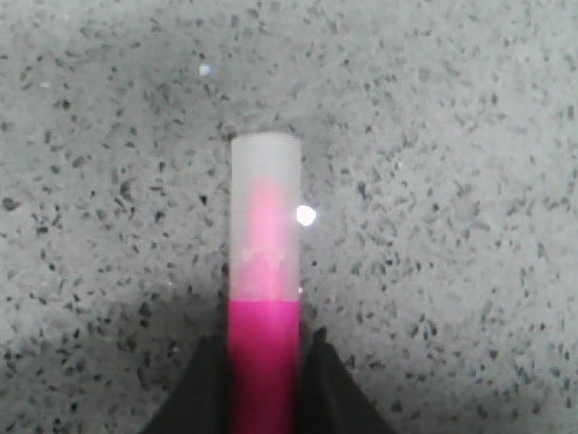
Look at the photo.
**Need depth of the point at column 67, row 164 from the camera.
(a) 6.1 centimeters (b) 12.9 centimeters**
b

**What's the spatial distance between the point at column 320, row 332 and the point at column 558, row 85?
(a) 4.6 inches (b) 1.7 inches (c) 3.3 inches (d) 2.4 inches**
c

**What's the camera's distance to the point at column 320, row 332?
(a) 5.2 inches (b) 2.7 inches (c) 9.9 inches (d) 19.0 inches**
a

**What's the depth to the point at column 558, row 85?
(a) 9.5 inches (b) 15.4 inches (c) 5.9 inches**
c

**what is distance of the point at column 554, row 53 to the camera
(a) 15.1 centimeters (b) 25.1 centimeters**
a

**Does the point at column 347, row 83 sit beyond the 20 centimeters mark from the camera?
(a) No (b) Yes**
a

